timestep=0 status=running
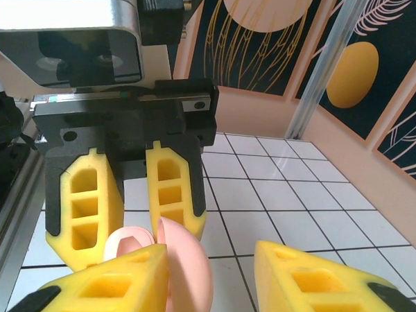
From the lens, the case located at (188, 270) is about 92mm away.
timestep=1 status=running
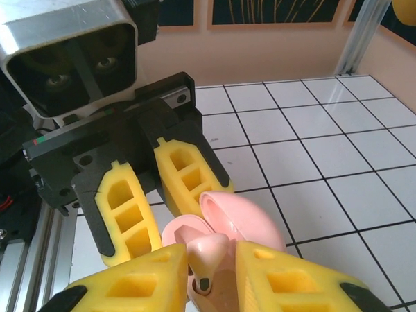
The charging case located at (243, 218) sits 100mm from the camera.
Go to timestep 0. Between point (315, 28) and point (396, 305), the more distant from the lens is point (315, 28).
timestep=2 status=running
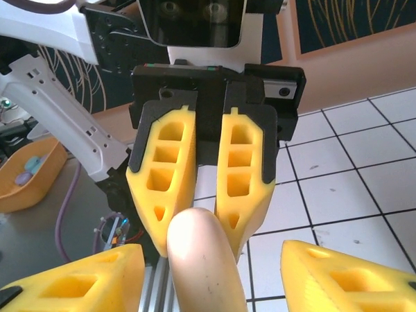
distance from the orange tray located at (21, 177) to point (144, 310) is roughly 595mm
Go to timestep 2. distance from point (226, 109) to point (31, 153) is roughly 902mm
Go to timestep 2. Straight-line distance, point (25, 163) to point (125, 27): 775mm.
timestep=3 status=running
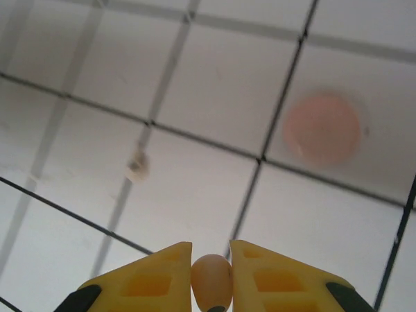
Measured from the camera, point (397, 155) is 183mm away.
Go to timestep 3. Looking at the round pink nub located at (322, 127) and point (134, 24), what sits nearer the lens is the round pink nub located at (322, 127).
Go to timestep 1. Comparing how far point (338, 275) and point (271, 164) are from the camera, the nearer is point (338, 275).
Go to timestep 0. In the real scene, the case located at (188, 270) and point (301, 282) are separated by 38mm, point to point.
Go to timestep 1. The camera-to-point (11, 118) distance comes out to 328mm.
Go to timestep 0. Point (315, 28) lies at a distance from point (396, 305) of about 844mm.
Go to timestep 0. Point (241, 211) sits 530mm from the camera.
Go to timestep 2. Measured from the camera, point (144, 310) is 399mm away.
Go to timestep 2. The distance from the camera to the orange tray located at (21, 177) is 767mm.
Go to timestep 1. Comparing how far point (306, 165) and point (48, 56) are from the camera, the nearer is point (48, 56).
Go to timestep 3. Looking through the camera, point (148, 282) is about 71mm away.
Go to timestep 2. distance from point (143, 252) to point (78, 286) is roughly 422mm
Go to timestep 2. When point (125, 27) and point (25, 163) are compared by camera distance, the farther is point (25, 163).
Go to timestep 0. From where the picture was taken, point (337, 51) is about 782mm away.
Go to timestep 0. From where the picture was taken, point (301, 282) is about 70mm away.
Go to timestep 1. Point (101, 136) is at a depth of 136mm.
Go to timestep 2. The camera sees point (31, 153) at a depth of 841mm.
